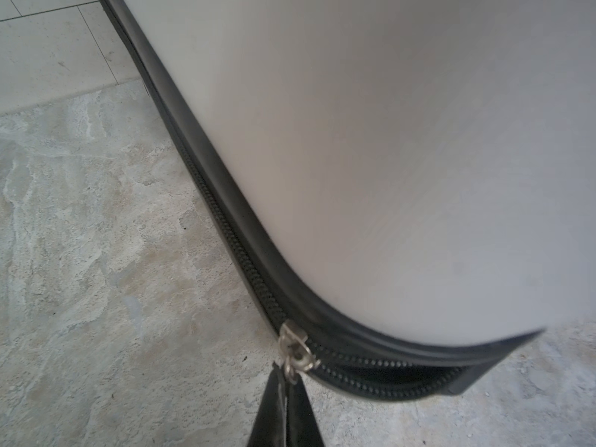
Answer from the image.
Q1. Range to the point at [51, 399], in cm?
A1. 15 centimetres

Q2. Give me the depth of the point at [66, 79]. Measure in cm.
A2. 33 centimetres

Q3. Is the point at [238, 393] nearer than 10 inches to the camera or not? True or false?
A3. true

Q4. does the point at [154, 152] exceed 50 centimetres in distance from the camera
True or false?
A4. false

